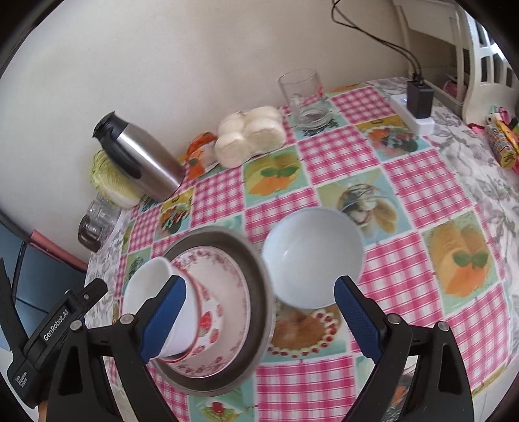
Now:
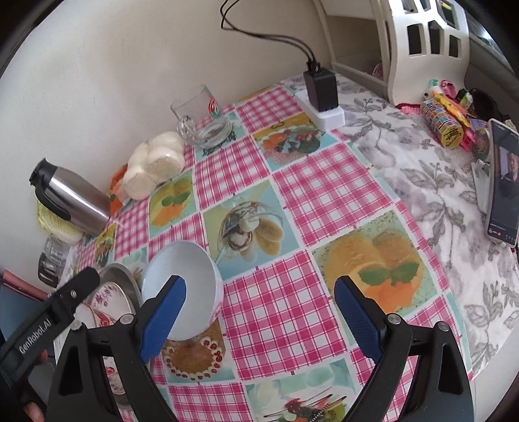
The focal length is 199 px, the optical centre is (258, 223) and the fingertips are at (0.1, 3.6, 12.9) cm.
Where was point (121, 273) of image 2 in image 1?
[225, 237]
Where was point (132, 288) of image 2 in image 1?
[242, 253]
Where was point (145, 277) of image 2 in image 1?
[266, 241]
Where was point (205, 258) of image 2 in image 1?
[347, 228]
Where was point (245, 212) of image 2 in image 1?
[362, 193]
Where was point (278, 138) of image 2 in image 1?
[380, 133]
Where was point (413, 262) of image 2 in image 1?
[484, 253]
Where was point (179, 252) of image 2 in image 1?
[313, 219]
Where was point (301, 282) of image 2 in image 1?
[414, 258]
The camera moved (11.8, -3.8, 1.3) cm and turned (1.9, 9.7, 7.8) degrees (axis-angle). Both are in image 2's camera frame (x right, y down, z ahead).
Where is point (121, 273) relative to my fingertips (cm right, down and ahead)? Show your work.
Match in image 1: (225, 237)
Lens distortion: too large to triangulate
Depth ≈ 23.7 cm
Right of the camera ≈ -20.2 cm
Down from the camera ≈ 7.4 cm
From the fingertips = (right, down, depth) - fingertips = (-20.2, 7.4, 23.7) - (0.1, 3.6, 12.9) = (-20.3, 3.8, 10.8) cm
Between the fingers? no
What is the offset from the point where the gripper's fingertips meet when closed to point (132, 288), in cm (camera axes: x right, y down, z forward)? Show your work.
Match in image 1: (242, 253)
Lens distortion: too large to triangulate
Depth ≈ 21.8 cm
Right of the camera ≈ -17.0 cm
Down from the camera ≈ 8.7 cm
From the fingertips = (right, down, depth) - fingertips = (-17.0, 8.7, 21.8) - (0.1, 3.6, 12.9) = (-17.1, 5.1, 8.9) cm
Between the fingers? no
